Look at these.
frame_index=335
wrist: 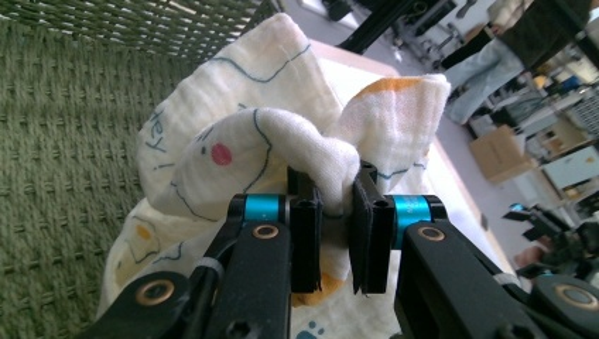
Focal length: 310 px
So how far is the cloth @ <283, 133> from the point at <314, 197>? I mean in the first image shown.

About 0.023 m.

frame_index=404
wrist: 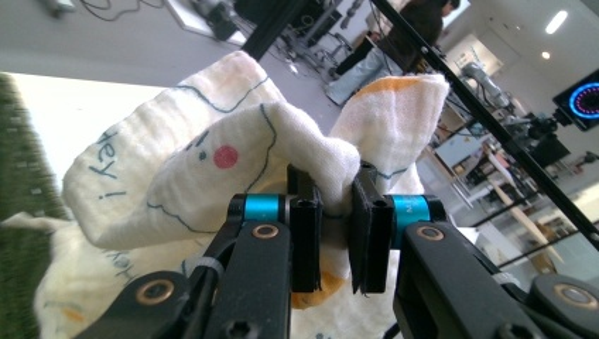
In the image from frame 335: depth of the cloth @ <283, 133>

About 0.093 m.

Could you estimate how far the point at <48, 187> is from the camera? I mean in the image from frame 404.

About 0.312 m.

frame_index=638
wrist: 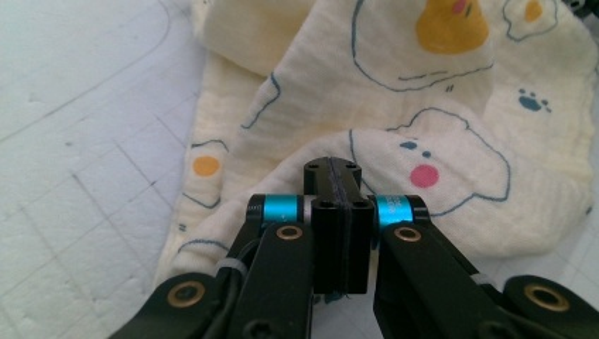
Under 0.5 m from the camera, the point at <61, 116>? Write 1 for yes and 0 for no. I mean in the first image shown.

1

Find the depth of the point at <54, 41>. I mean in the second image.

About 1.253 m.

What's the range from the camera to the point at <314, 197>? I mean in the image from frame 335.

About 0.083 m.

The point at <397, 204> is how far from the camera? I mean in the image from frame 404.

About 0.081 m.

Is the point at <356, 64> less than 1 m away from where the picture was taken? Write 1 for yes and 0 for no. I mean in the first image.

1

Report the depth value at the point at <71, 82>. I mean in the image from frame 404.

About 0.411 m.

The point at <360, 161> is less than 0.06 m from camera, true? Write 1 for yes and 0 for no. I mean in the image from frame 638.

0

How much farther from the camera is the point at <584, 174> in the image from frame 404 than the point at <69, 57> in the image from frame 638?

4.036 m.

